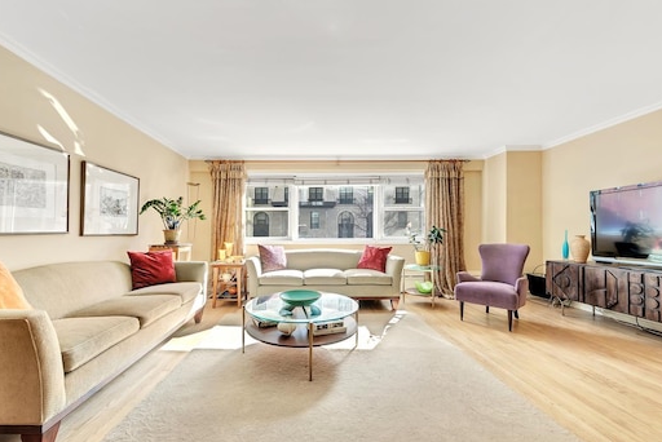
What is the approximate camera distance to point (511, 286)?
395cm

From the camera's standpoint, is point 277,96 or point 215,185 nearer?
point 277,96

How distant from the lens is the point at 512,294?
366 centimetres

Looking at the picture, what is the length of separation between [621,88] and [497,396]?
303 centimetres

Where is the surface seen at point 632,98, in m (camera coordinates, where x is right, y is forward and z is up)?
(2.95, 3.55, 1.19)

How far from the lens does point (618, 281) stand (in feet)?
11.6

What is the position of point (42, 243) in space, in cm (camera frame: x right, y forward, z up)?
(-232, 245, -18)

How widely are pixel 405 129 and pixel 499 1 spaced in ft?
7.60

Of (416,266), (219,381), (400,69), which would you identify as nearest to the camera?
(219,381)

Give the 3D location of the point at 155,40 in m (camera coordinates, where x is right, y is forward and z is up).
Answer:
(-1.22, 2.24, 1.24)

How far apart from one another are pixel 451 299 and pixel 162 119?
4.77 meters

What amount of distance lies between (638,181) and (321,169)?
400cm

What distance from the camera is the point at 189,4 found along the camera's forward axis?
74.8 inches

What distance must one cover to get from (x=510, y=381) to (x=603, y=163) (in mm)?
3344

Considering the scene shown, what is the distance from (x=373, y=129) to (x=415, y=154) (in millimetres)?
1569

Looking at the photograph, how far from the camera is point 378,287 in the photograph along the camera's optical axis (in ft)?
14.5

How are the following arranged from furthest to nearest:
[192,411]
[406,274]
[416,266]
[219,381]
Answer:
[406,274] → [416,266] → [219,381] → [192,411]

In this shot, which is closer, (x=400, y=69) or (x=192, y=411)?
(x=192, y=411)

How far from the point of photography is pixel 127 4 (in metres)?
1.88

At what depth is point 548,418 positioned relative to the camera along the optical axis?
6.29ft

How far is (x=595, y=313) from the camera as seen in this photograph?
4313 millimetres

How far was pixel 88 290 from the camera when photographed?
252cm
